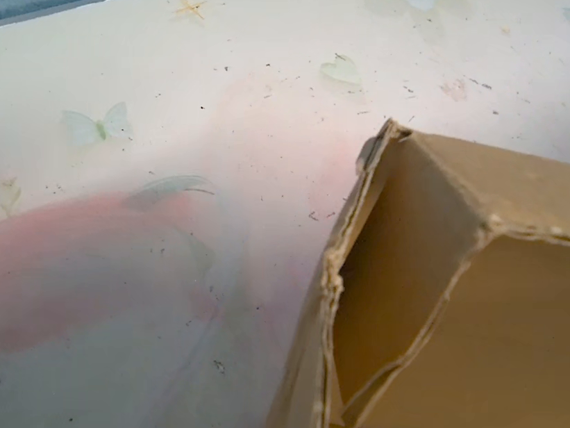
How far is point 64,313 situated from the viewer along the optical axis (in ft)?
0.780

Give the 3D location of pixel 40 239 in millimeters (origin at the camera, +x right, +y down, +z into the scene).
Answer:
(-134, 13, 258)

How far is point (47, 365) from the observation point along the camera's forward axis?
0.729 ft

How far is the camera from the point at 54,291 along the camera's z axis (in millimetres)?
243

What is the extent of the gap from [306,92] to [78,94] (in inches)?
6.47

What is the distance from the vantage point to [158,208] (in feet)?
0.927

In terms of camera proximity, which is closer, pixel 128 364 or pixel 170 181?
pixel 128 364

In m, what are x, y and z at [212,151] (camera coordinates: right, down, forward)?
(-0.049, -0.038, 0.316)

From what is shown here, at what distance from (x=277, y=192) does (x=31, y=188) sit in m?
0.146

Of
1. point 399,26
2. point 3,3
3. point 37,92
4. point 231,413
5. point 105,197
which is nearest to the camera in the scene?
point 231,413

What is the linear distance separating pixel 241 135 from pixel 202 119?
0.097 feet

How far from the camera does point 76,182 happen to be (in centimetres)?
28.3

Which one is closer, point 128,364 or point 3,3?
point 128,364

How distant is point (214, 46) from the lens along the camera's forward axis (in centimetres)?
37.7

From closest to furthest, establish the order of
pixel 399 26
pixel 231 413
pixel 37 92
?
pixel 231 413
pixel 37 92
pixel 399 26

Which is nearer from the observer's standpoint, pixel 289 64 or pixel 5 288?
pixel 5 288

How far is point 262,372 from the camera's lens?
23.8cm

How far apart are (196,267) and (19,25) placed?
0.230 meters

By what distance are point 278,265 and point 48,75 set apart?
20.4 centimetres

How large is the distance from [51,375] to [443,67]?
0.379 meters

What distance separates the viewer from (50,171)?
0.284 metres

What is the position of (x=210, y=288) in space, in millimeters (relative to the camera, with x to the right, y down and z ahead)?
(-41, 39, 260)

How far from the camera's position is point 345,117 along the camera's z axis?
0.361 metres
